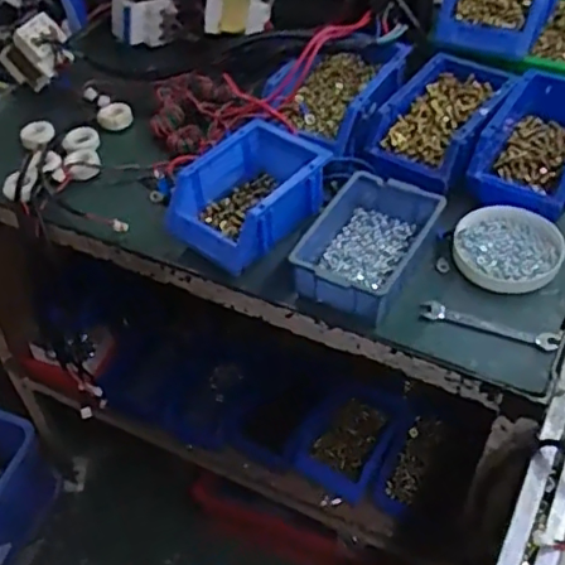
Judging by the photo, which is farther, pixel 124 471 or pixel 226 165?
pixel 124 471

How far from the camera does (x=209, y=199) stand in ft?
2.565

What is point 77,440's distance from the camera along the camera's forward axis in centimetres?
140.9

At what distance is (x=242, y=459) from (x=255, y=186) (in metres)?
0.420

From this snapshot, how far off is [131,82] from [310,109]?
0.272 metres

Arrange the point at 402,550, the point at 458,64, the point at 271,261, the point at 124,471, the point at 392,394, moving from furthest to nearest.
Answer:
the point at 124,471
the point at 392,394
the point at 402,550
the point at 458,64
the point at 271,261

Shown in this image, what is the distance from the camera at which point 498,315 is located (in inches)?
26.68

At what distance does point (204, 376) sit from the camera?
1100 millimetres

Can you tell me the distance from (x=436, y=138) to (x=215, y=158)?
0.817 feet

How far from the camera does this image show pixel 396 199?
2.476 feet

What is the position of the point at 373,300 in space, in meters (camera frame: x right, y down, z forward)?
(0.082, 0.017, 0.644)

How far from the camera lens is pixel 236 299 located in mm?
726

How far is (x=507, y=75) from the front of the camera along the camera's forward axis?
838mm

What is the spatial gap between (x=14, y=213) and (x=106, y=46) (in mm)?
372

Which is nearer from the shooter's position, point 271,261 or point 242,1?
point 271,261

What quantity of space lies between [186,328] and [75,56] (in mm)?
427

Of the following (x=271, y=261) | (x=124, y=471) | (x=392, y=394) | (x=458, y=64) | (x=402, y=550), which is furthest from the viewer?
(x=124, y=471)

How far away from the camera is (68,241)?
80.7 centimetres

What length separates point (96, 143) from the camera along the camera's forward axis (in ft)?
2.952

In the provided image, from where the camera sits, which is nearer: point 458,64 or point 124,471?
point 458,64

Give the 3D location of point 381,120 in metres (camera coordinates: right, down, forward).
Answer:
(0.108, -0.177, 0.794)

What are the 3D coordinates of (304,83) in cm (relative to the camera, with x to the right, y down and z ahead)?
(2.6, -24.1, 87.6)

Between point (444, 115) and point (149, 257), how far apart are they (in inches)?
14.59
